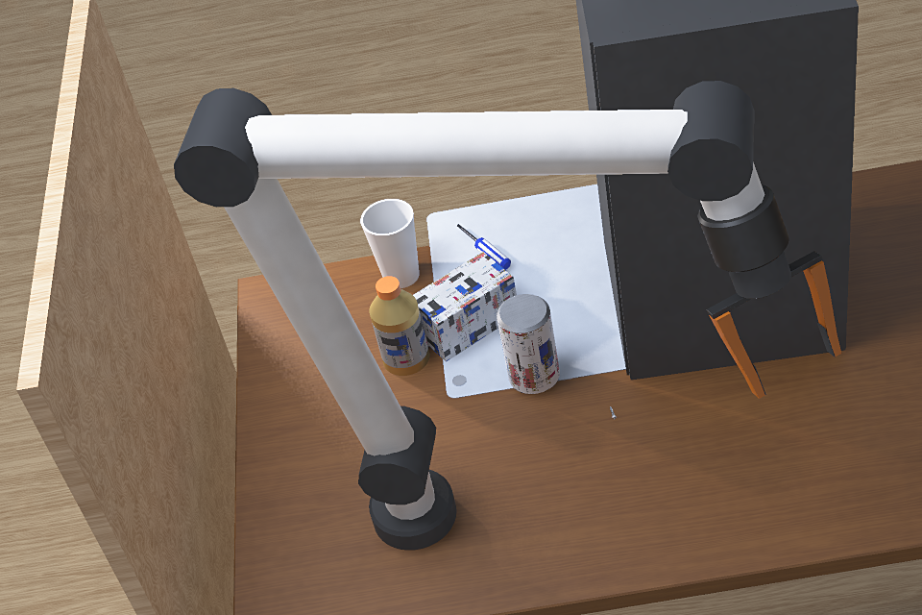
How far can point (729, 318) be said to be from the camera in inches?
60.46

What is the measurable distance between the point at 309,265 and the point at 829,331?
52.6cm

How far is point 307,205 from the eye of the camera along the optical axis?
3.560 meters

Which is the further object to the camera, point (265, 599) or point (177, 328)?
point (177, 328)

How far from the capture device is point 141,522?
169.3 cm

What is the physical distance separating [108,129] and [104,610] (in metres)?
1.293

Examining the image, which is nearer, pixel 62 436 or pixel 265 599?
pixel 62 436

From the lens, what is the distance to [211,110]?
146.4 cm

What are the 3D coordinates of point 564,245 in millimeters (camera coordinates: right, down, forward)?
(143, -86, 2164)

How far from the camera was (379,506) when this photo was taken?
6.080ft

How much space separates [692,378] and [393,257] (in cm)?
43.5

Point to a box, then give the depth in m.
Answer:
(464, 305), 2.010 m

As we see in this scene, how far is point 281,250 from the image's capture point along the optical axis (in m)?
1.537

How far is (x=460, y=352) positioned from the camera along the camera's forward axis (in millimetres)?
2051

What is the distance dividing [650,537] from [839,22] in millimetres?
617

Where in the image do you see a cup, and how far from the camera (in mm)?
[393, 239], 2077 mm

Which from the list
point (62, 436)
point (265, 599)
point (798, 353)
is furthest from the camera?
point (798, 353)

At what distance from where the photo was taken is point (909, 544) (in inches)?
68.86

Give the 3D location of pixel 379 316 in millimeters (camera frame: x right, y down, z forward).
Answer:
(-102, 12, 1976)
